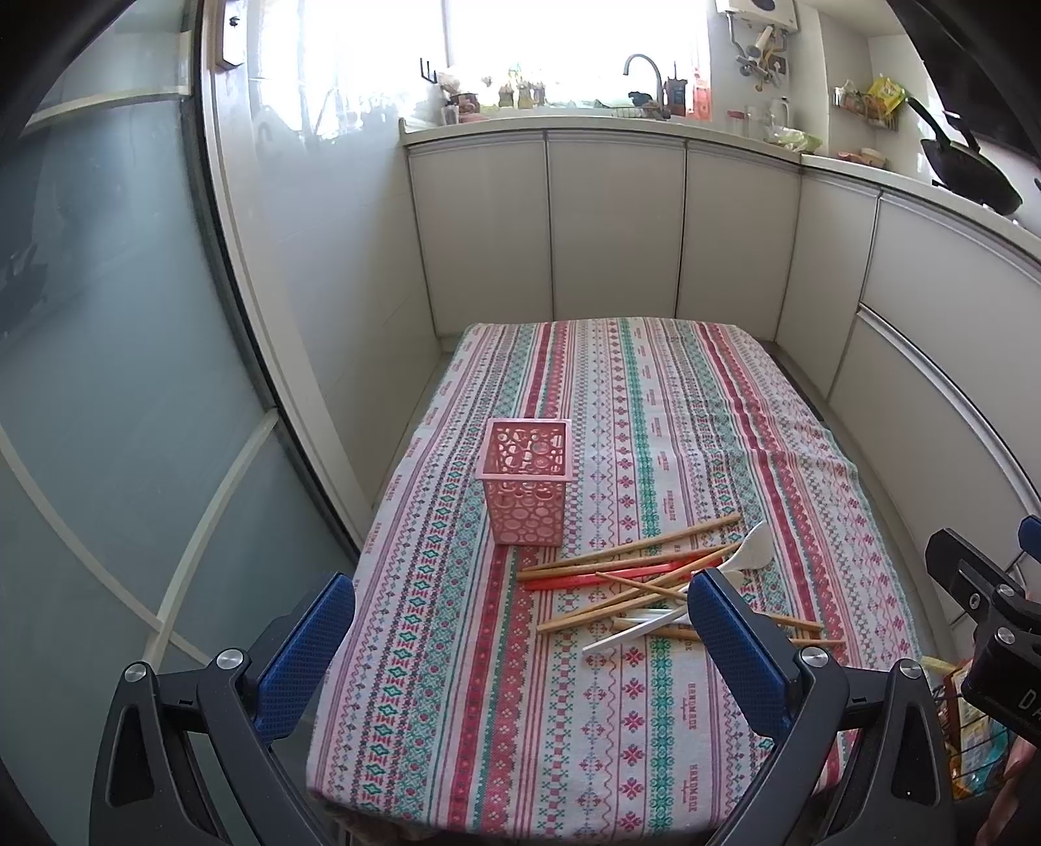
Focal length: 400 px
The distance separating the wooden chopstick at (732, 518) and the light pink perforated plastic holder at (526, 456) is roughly 233mm.
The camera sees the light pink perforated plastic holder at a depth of 397mm.
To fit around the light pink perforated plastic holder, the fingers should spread 66mm.
